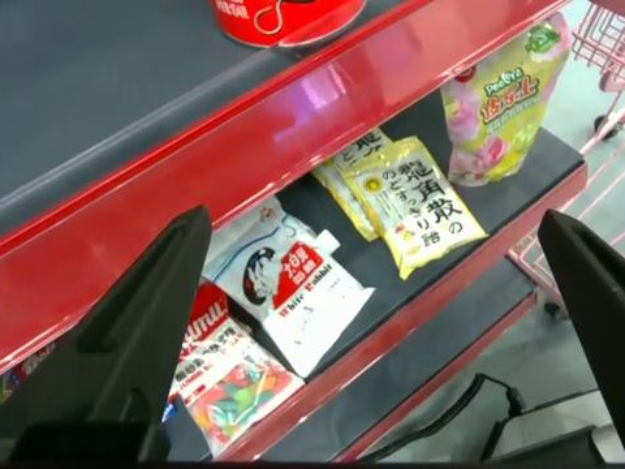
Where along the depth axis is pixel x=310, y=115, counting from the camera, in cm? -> I'd say 17.9 cm.
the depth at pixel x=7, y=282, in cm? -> Close to 15.5 cm.
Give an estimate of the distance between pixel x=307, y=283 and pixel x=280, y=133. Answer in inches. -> Around 14.9 in, point to point.
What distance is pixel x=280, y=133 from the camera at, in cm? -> Its depth is about 17.6 cm.
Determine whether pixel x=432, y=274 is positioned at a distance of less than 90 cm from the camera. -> yes
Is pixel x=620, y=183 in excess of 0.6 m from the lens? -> yes
